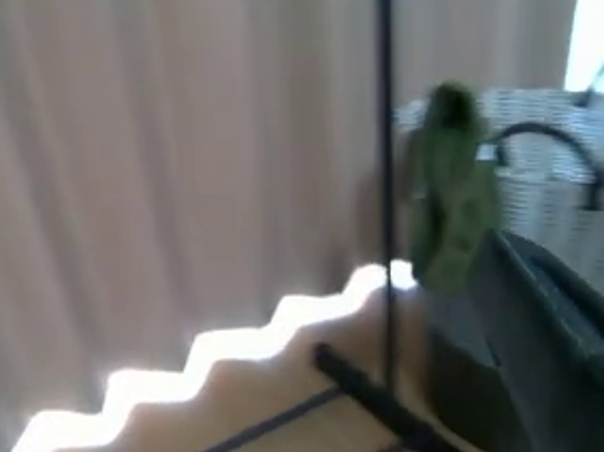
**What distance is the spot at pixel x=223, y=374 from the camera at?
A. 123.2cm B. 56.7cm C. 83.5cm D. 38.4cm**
A

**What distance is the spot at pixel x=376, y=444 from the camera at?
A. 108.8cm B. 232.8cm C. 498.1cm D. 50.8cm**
A

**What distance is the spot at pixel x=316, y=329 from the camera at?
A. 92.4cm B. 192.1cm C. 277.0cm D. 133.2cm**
D

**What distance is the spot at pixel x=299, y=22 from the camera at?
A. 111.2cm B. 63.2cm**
A

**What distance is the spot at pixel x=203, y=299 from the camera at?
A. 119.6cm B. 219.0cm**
A

